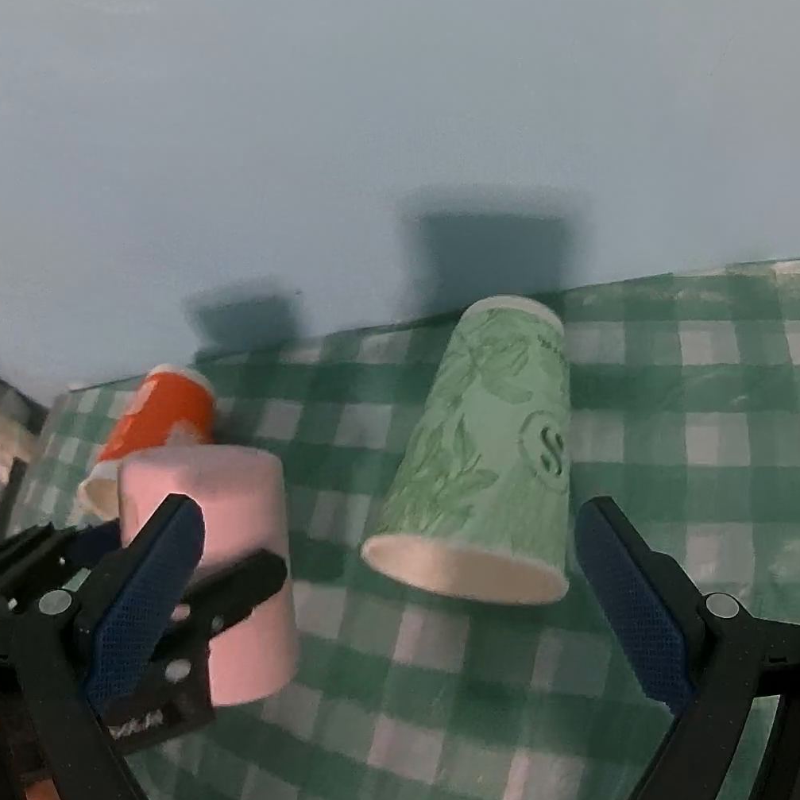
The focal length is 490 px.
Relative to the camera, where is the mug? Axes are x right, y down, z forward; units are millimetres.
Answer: (-54, 47, 164)
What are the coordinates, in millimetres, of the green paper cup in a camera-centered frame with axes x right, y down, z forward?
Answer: (35, 32, 175)
